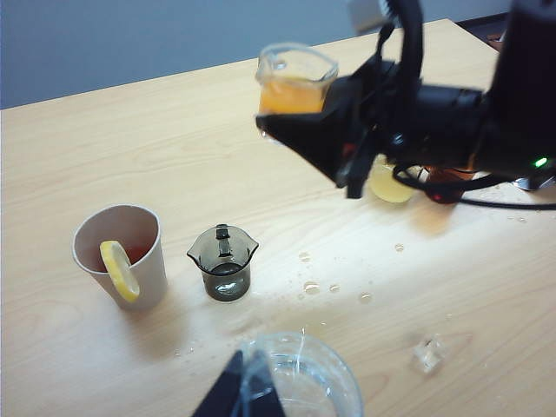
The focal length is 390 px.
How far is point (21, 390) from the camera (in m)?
0.352
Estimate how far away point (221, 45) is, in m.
1.963
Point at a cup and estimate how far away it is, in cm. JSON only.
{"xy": [130, 225], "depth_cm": 38.9}
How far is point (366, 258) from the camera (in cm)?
45.9
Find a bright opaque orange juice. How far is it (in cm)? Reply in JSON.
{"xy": [282, 95], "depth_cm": 29.4}
